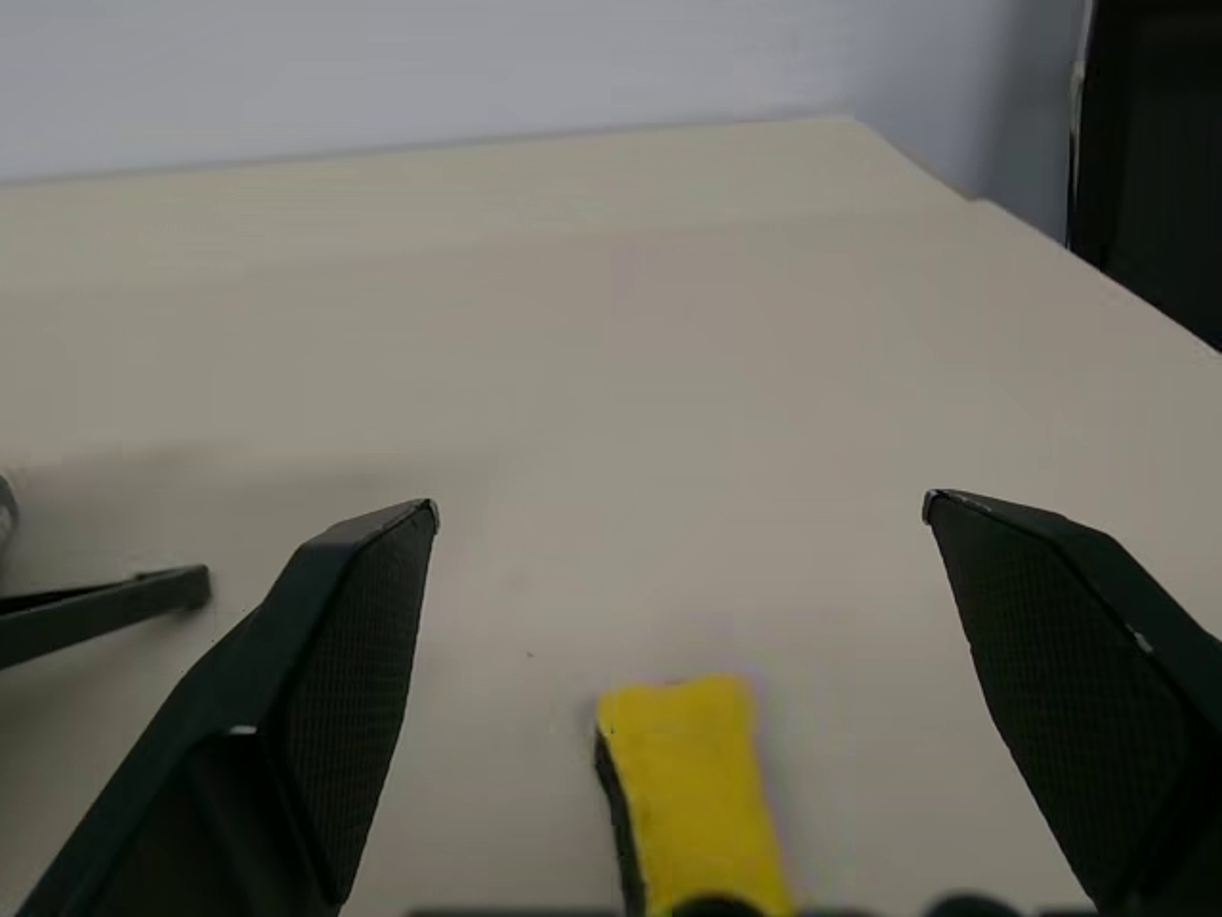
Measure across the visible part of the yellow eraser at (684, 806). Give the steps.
Physical size ≈ 3.2 cm
Opposite edges: (614, 821), (760, 790)
Size in pixels = √((760 − 614)² + (821 − 790)²) = 149 px
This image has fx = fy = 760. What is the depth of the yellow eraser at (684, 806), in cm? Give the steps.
Depth = focal length × physical size ÷ size in pixels = 760 × 3.2 ÷ 149 = 16.3 cm
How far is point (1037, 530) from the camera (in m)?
0.080
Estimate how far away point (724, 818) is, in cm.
15.5
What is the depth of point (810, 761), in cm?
16.7
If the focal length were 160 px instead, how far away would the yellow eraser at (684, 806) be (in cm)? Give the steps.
Depth = focal length × physical size ÷ size in pixels = 160 × 3.2 ÷ 149 = 3.4 cm
